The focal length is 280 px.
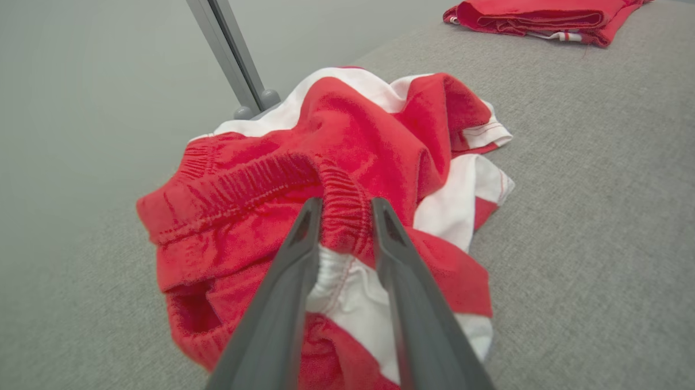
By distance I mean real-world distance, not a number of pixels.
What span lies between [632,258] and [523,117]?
11.5 centimetres

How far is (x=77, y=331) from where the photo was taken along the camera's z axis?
16.8cm

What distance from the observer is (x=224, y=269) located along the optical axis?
0.109 meters

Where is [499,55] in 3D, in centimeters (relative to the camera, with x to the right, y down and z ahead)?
(15.2, -14.0, 27.0)

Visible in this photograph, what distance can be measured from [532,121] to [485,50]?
0.130 m

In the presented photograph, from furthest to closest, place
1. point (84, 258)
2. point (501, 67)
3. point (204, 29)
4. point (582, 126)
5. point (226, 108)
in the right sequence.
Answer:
1. point (226, 108)
2. point (204, 29)
3. point (501, 67)
4. point (84, 258)
5. point (582, 126)

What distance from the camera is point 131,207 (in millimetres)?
245

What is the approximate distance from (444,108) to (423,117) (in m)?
0.012

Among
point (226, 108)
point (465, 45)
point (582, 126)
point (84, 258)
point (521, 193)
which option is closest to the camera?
point (521, 193)

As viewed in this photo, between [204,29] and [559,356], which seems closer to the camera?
[559,356]

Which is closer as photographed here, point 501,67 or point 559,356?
point 559,356

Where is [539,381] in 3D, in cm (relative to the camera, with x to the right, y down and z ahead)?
(7.7, 7.6, 11.1)

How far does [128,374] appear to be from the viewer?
14.4 cm

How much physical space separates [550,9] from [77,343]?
45.4cm

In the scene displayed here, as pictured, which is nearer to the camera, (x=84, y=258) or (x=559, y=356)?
(x=559, y=356)

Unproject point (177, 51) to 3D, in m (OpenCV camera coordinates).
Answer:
(-0.275, -0.232, 0.447)

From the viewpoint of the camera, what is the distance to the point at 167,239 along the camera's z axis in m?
0.114

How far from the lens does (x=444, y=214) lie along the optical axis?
0.123m

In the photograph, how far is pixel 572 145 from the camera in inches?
7.05

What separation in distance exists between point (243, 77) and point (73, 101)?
264 millimetres

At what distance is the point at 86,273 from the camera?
201 millimetres

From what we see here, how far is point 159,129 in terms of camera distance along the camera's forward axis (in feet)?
1.613

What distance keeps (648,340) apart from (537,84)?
0.647ft
